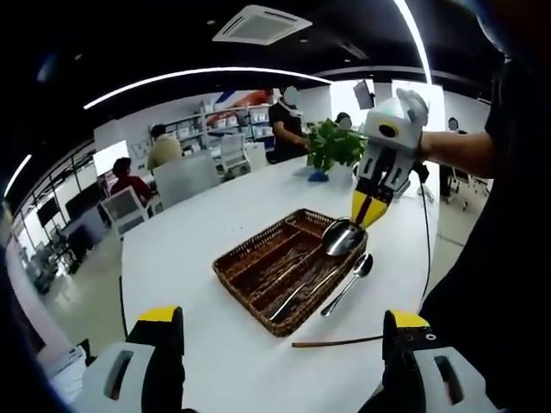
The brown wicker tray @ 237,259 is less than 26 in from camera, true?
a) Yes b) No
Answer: a)
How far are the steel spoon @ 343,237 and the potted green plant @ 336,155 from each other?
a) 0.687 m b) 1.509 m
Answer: a)
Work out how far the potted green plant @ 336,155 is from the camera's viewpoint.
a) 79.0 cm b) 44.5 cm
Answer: a)
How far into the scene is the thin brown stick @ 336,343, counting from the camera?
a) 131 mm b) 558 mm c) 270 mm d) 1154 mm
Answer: c)
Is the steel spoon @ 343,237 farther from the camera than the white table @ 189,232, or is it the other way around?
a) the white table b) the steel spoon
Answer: a)
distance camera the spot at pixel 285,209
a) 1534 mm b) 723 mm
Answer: b)
